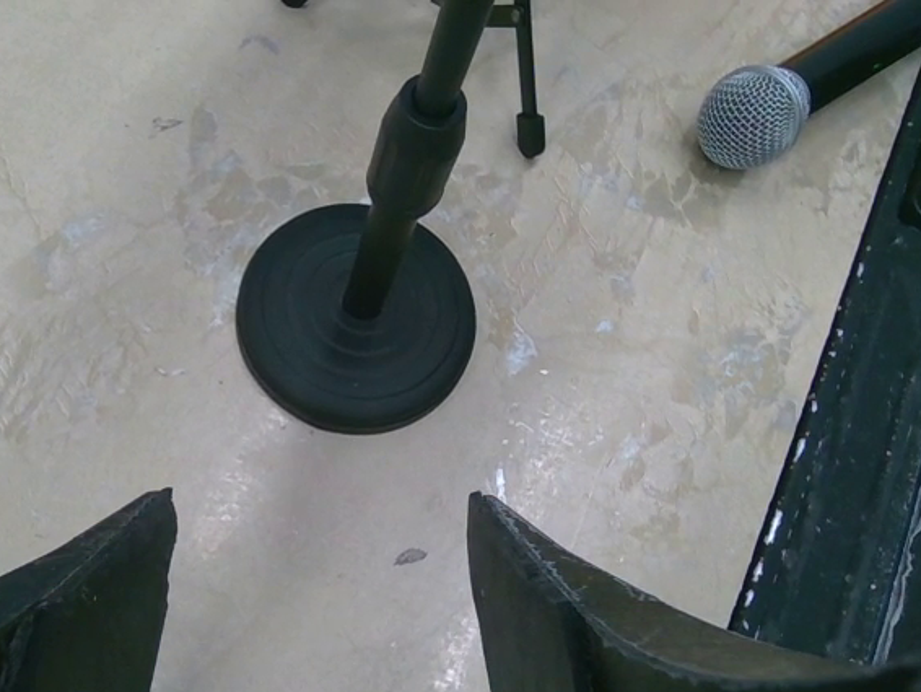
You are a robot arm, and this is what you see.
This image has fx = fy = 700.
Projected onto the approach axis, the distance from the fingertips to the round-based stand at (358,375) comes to 13 cm.
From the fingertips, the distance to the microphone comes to 33 cm.
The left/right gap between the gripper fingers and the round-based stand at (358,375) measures 1 cm right.
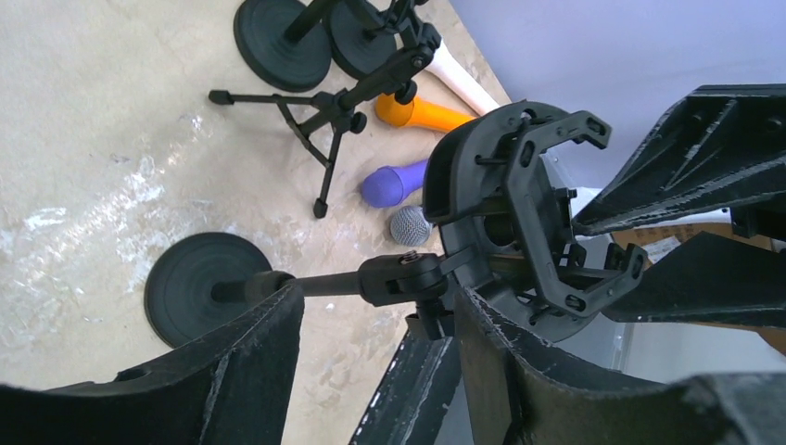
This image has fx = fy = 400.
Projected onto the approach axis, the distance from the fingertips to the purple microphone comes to 26 cm.
